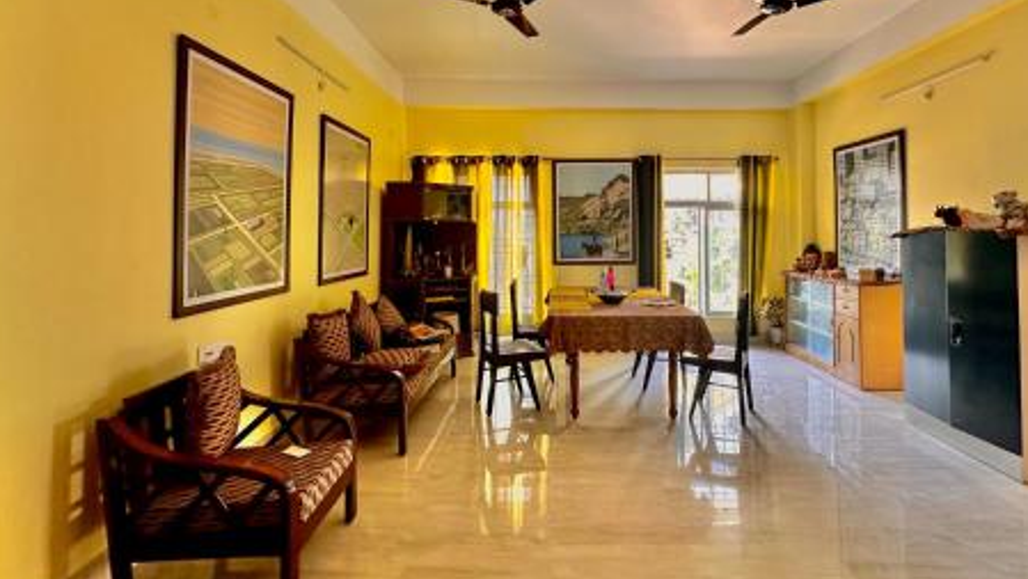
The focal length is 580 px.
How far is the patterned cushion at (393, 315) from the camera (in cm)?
515.4
